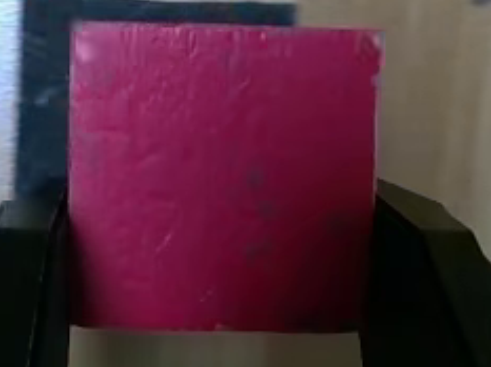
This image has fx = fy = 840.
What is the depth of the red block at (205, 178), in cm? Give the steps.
Physical size ≈ 4.1 cm
Endpoints: (67, 175), (373, 182)
Size in the image = √((373 - 67)² + (182 - 175)²) = 306 px
Depth = focal length × physical size / size in the image = 840 × 4.1 / 306 = 11.3 cm
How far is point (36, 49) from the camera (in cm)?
14.3
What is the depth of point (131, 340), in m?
0.149
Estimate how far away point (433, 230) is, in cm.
10.3
